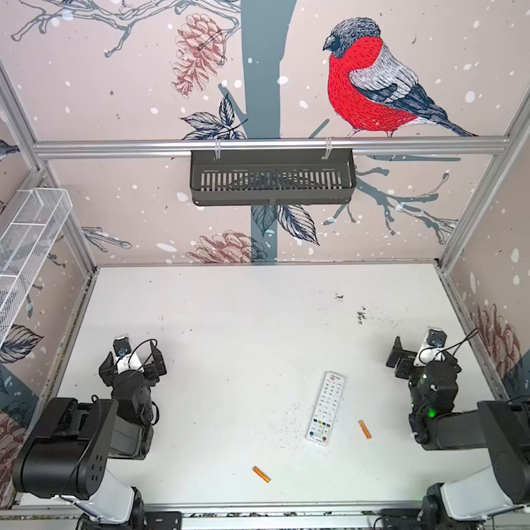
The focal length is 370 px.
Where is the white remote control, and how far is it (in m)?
(321, 427), 0.870 m
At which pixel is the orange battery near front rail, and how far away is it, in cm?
(255, 469), 82.8 cm
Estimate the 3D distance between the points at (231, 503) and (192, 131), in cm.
89.5
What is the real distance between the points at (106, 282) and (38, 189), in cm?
37.2
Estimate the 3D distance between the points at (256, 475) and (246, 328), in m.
0.404
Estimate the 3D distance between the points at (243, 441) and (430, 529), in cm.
40.4
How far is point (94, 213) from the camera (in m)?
1.150
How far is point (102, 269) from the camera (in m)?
1.261
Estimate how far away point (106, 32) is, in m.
0.800
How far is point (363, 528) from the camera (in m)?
0.762
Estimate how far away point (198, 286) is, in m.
1.222
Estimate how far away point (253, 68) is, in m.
0.858
